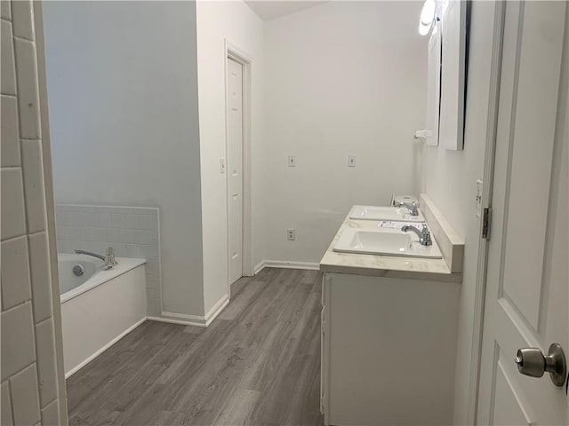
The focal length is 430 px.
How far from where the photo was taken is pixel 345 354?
1875mm

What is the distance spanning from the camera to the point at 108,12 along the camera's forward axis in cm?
299

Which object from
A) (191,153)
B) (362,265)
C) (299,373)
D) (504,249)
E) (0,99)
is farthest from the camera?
(191,153)

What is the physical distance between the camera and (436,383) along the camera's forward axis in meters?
1.81

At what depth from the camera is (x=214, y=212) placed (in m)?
3.23

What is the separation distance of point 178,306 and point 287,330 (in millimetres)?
812

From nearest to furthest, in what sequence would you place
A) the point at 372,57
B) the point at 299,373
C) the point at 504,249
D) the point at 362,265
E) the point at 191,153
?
the point at 504,249 < the point at 362,265 < the point at 299,373 < the point at 191,153 < the point at 372,57

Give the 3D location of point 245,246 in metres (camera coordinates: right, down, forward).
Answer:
(-0.38, 0.32, 4.23)

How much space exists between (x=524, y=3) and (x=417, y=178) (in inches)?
124

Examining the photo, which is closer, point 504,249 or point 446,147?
point 504,249

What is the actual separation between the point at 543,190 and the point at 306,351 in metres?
2.13

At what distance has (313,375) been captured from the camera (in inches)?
96.6

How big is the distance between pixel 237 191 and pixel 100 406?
7.41ft

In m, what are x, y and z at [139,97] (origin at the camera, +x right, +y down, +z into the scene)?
(-1.01, -0.81, 3.02)

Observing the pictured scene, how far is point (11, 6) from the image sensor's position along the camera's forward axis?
614 mm

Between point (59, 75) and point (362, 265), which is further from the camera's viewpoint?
point (59, 75)

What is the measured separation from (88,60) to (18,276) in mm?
2872

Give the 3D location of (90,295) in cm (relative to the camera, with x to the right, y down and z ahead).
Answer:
(-117, 49, 261)

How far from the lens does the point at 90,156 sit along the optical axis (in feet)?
10.5

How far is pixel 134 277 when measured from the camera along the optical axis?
9.98 feet

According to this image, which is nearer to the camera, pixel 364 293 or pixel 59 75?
pixel 364 293

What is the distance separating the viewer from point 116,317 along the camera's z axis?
2857 mm

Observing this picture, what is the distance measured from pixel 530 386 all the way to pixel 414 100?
3481 millimetres
